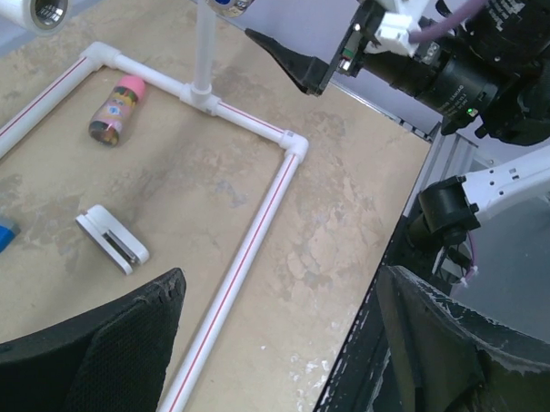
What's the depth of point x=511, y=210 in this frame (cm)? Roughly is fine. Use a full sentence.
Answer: The distance from the camera to point x=511, y=210 is 73 cm.
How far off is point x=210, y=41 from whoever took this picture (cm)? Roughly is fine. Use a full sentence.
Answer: Looking through the camera, point x=210, y=41 is about 58 cm away.
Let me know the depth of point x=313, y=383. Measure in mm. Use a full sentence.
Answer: The camera is separated from point x=313, y=383 by 514 mm.
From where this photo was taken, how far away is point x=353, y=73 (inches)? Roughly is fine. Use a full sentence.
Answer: The distance between the lens and point x=353, y=73 is 11 in.
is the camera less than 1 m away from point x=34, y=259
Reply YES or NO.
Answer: YES.
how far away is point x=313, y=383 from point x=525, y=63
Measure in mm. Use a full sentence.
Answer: Between point x=525, y=63 and point x=313, y=383, the distance is 440 mm.
